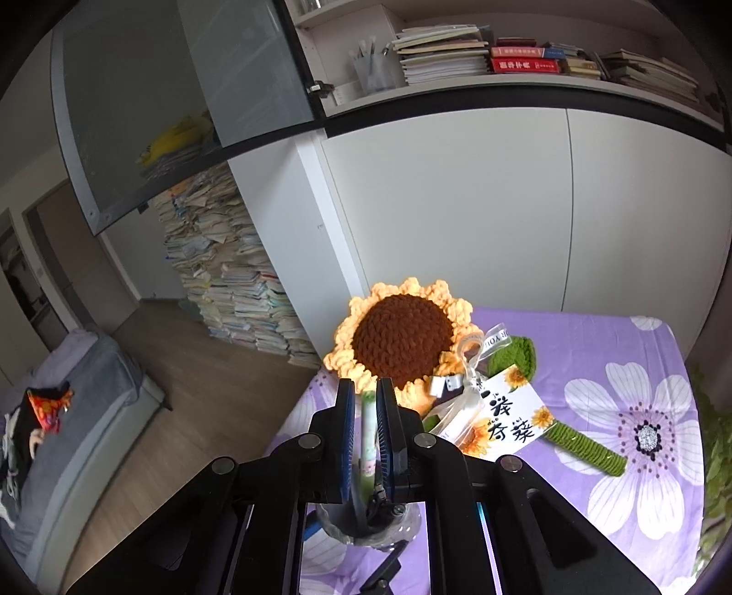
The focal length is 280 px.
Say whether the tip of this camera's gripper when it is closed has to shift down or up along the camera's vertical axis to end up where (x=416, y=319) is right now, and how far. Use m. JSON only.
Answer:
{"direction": "up", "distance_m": 0.028}

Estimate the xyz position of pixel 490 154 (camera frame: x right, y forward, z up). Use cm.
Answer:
(24.1, 43.7, 30.1)

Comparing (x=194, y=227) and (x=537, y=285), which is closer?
(x=537, y=285)

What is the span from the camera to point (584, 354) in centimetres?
30.1

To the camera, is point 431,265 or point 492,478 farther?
point 431,265

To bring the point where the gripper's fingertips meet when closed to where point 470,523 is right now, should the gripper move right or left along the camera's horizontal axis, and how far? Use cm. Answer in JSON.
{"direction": "right", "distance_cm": 2.3}

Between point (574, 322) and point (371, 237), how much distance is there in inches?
19.47

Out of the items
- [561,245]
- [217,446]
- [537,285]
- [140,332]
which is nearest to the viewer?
[561,245]

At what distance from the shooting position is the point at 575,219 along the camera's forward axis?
433mm

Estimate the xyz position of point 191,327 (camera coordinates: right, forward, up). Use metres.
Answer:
(-1.278, 1.820, -0.108)

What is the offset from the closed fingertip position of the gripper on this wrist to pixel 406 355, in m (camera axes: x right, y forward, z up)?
(0.050, 0.196, -0.013)

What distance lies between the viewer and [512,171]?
17.30 inches

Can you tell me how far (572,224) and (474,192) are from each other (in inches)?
8.83

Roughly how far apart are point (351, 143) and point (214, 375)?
4.283 feet

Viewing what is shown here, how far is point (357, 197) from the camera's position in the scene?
2.026 ft

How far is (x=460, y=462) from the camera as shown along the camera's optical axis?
6.6 cm

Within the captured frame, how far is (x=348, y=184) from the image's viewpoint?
603 mm

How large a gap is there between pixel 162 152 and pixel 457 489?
1319mm

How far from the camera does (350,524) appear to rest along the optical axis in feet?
0.520

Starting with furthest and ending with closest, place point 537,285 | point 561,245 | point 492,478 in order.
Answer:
point 537,285 → point 561,245 → point 492,478

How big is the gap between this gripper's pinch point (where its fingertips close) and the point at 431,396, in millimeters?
192

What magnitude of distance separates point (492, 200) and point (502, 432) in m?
0.446

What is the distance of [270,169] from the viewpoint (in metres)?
0.574

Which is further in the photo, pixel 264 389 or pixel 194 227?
pixel 264 389

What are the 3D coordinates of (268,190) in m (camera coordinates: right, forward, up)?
(-0.234, 0.618, 0.300)

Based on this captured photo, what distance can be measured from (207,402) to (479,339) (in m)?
1.310

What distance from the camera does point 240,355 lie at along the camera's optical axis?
1.392 m
